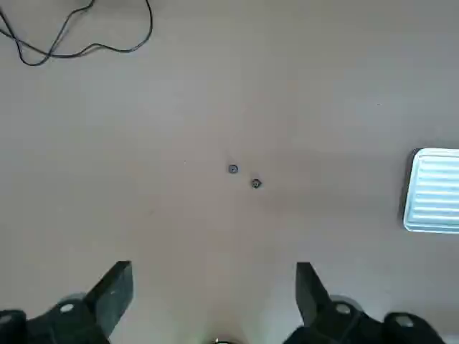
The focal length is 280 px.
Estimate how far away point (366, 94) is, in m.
0.609
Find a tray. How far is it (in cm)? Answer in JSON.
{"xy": [434, 190], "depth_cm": 63.9}
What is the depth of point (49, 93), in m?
0.622
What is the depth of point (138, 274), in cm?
70.2
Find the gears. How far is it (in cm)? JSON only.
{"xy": [233, 169], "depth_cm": 64.6}
